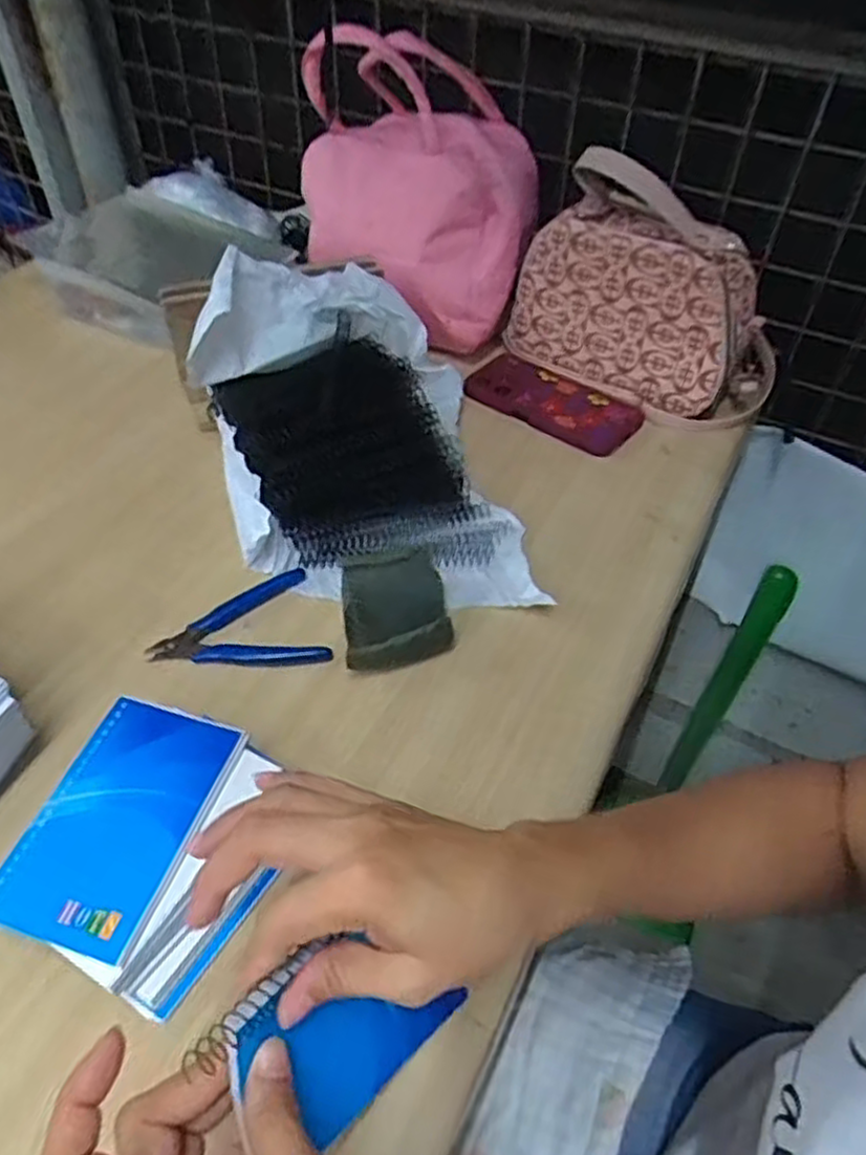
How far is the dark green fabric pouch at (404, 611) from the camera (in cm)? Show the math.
Edge pixels: (391, 552), (391, 671)
Physical size ≈ 8.3 cm
Size in pixels = 671 − 552 = 119 px
Focal length ≈ 770 px
Distance from the camera = focal length × physical size ÷ size in pixels = 770 × 8.3 ÷ 119 = 53.7 cm
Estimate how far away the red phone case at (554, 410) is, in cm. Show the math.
Edge pixels: (474, 371), (631, 437)
Physical size ≈ 16.0 cm
Size in pixels = √((631 − 474)² + (437 − 371)²) = 170 px
Distance from the camera = focal length × physical size ÷ size in pixels = 770 × 16.0 ÷ 170 = 72.5 cm
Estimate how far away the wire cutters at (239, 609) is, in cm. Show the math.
Edge pixels: (146, 651), (332, 659)
Physical size ≈ 12.9 cm
Size in pixels = √((332 − 146)² + (659 − 651)²) = 186 px
Distance from the camera = focal length × physical size ÷ size in pixels = 770 × 12.9 ÷ 186 = 53.4 cm
